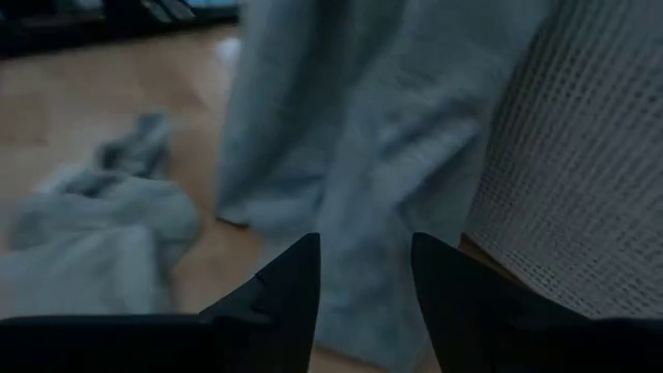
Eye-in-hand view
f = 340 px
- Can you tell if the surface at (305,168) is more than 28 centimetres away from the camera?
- no
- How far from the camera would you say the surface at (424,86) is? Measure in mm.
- It's about 125 millimetres away.
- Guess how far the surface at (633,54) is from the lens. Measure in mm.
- The camera is 103 millimetres from the surface at (633,54).
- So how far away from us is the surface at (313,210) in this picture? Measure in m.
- Around 0.190 metres.
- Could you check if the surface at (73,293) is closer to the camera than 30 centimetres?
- yes
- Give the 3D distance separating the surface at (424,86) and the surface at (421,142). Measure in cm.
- That's roughly 2.1 centimetres.
